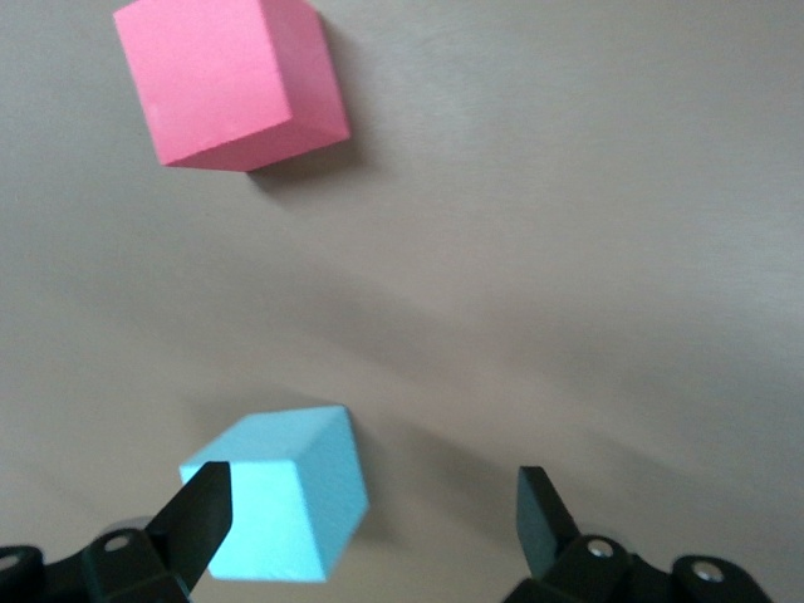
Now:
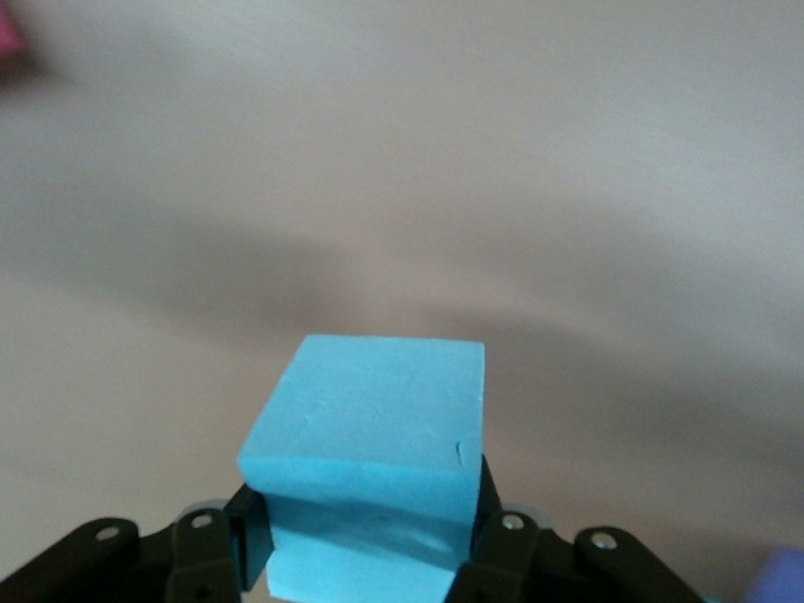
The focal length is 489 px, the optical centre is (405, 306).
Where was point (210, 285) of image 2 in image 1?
[486, 418]
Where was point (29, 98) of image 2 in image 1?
[340, 191]
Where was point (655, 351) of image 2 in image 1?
out of view
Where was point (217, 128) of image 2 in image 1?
[546, 243]
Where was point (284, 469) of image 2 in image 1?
moved
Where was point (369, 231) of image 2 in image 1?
[715, 387]
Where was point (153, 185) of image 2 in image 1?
[450, 296]
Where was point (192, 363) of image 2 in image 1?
[438, 501]
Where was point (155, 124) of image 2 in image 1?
[471, 231]
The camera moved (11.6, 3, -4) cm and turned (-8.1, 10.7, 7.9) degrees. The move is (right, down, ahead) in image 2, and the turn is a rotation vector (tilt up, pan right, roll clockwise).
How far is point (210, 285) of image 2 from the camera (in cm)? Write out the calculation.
In image 1: (486, 418)
Lens distortion: small
Without the rotation = (486, 418) rotated by (8.1, -10.7, -7.9) degrees = (403, 340)
Parallax in x = 403 − 210 = 193 px
Pixels from centre = 403 − 405 = -2 px
Depth = (focal length × move right − pixels from centre × move ahead) ÷ parallax = (489 × 11.6 − (-2) × (-4)) ÷ 193 = (5672.4 − 8) ÷ 193 = 5664.4 ÷ 193 = 29.3 cm
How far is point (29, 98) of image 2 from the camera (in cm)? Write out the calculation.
In image 1: (340, 191)
Lens distortion: small
Without the rotation = (340, 191) rotated by (8.1, -10.7, -7.9) degrees = (216, 125)
Parallax in x = 216 − 29 = 187 px
Pixels from centre = 216 − 405 = -189 px
Depth = (focal length × move right − pixels from centre × move ahead) ÷ parallax = (489 × 11.6 − (-189) × (-4)) ÷ 187 = (5672.4 − 756) ÷ 187 = 4916.4 ÷ 187 = 26.3 cm
